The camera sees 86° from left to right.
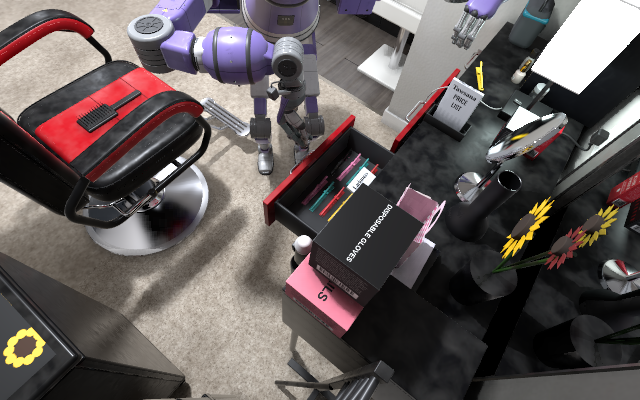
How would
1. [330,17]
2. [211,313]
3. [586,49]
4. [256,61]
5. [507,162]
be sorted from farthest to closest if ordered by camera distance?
[330,17], [211,313], [507,162], [586,49], [256,61]

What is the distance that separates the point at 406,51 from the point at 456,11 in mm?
1052

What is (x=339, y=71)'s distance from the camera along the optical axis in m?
2.236

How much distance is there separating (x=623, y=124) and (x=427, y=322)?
2.474 ft

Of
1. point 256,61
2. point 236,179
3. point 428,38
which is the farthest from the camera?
point 236,179

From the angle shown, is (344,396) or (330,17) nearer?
(344,396)

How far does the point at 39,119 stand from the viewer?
46.39 inches

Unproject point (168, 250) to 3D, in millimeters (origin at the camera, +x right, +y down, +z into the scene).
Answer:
(-679, 226, 1552)

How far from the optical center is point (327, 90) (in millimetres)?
2140

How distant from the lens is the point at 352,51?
92.34 inches

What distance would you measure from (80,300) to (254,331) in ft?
2.154

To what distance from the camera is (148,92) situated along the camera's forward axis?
1.272m

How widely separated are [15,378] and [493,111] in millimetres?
1250

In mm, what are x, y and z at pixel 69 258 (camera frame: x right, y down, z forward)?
(-1081, 252, 1495)

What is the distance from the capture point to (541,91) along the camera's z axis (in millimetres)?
951

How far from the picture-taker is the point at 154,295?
145.2 cm

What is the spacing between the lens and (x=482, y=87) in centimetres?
106.8

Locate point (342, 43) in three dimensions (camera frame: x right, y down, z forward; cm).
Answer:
(15.4, -107.4, 237.7)

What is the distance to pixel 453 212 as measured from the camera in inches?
32.03

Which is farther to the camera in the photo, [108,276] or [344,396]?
[108,276]

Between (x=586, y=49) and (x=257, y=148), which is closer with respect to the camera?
(x=586, y=49)

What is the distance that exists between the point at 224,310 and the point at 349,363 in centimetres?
89.4

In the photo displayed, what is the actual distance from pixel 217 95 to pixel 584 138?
1.768 m
